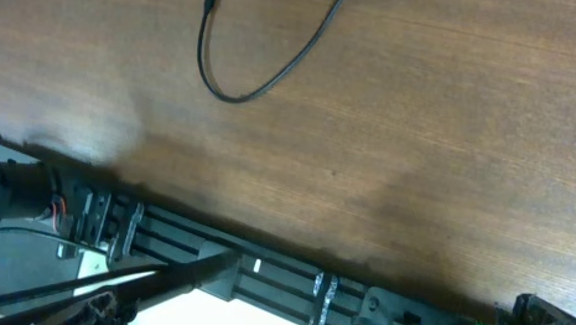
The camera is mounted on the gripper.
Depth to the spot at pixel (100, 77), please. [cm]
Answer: 52.0
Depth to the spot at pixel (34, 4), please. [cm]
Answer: 57.0
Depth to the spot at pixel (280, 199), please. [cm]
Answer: 42.4
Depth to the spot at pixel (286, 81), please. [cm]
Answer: 43.1
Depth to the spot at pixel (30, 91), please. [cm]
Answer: 56.1
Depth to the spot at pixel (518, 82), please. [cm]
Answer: 35.0
